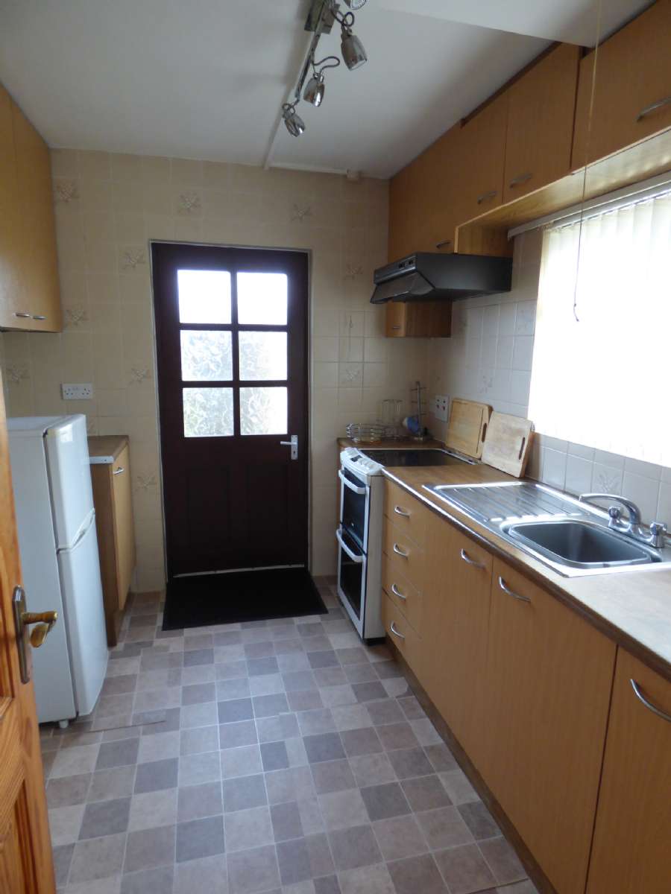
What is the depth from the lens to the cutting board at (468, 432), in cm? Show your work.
Edge pixels: (472, 401), (459, 453)
True span across the line of sight ≈ 29.6 cm
Apparent span = √((472 - 459)² + (453 - 401)²) = 54 px
Focal length ≈ 520 px
Depth = focal length · true span / apparent span = 520 · 29.6 / 54 = 285.0 cm
